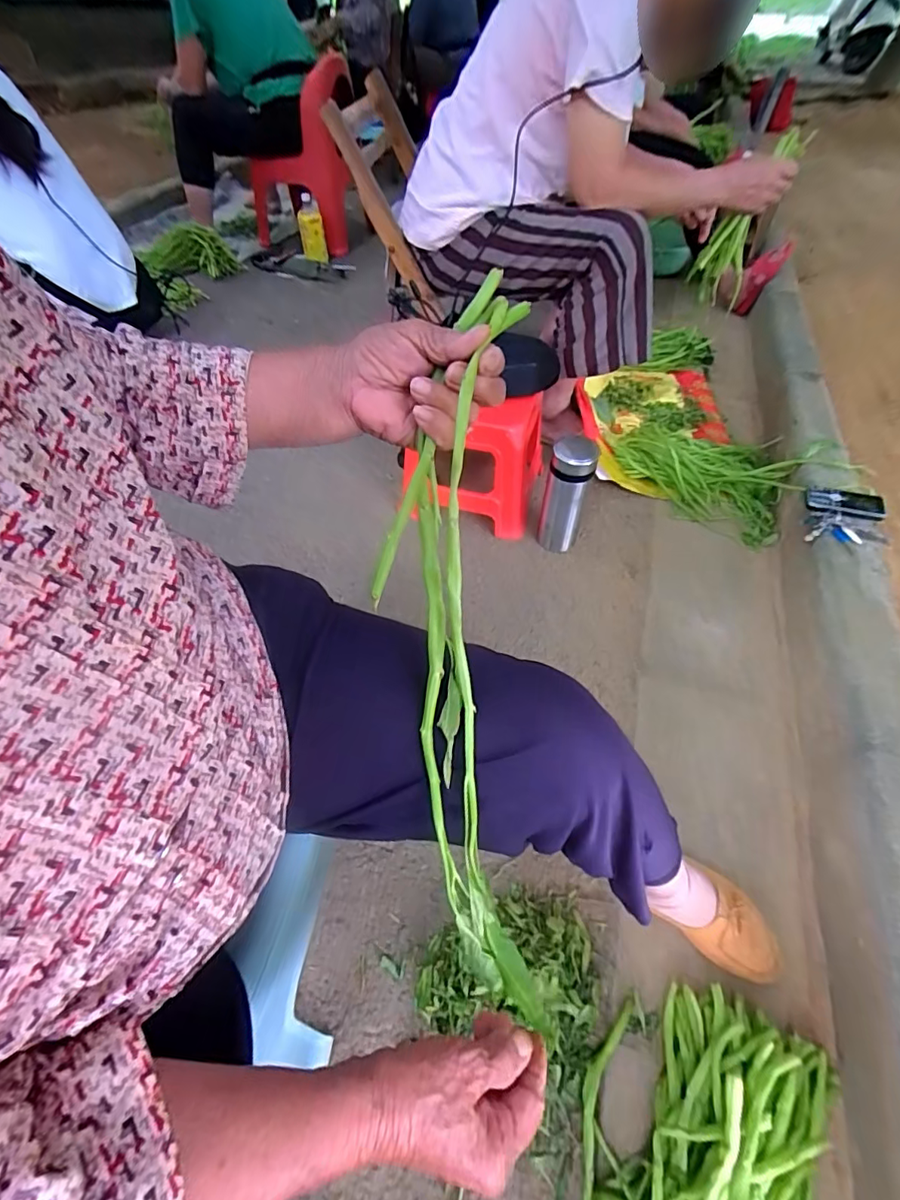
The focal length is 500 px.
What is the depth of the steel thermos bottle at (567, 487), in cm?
100.9
